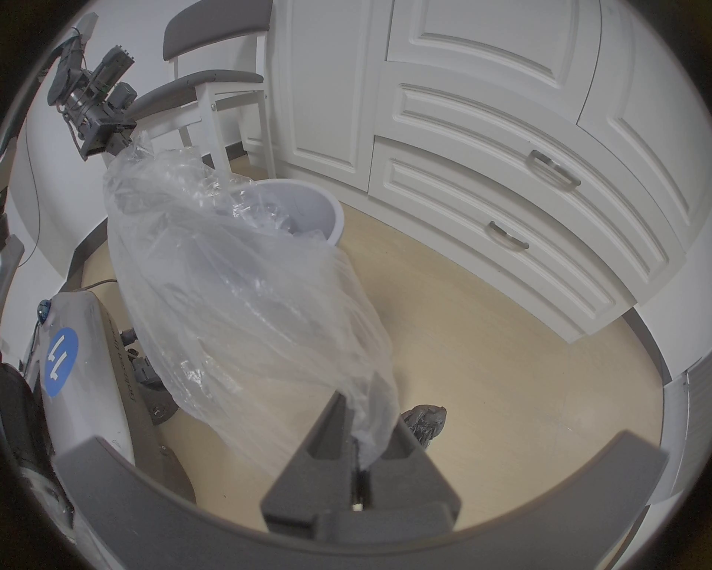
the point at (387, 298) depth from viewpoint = 17.5 inches
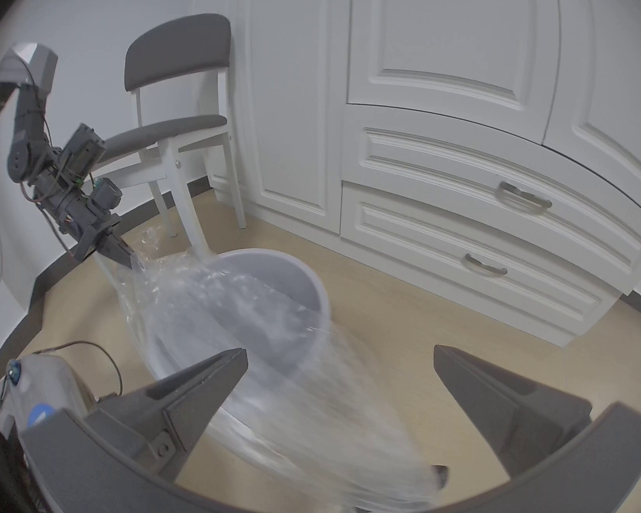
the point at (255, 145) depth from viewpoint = 24.1 inches
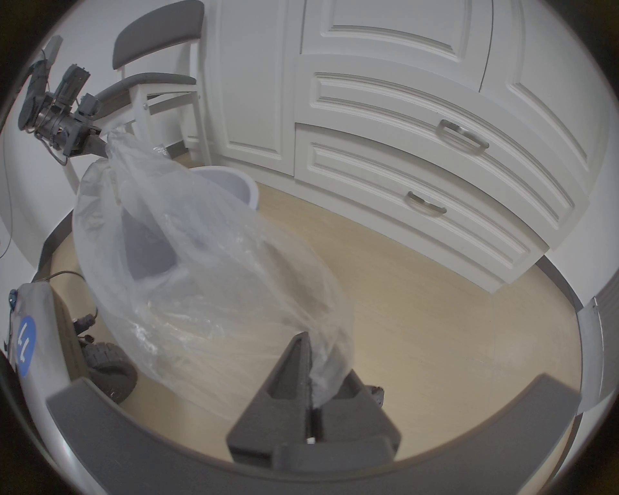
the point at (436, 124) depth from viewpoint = 9.1 inches
